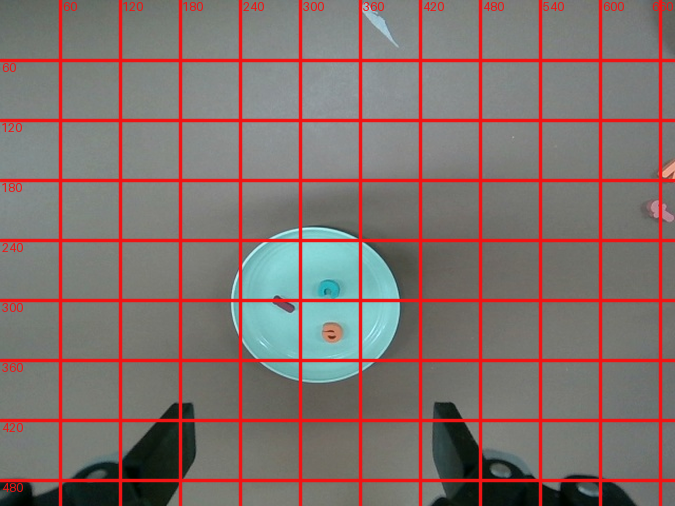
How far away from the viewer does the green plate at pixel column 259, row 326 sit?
50.4cm
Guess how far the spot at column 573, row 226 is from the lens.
47.3cm
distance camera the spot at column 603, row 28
41.4cm
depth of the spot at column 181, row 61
43.0cm
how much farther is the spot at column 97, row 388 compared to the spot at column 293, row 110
10.3cm
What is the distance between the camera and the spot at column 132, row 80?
43.6cm
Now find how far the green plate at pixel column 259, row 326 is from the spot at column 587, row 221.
40.9cm
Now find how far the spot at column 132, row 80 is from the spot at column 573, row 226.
52.0cm
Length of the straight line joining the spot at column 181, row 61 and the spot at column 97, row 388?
43.1cm
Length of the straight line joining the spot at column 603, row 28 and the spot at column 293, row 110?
33.0cm
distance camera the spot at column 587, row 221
47.0cm
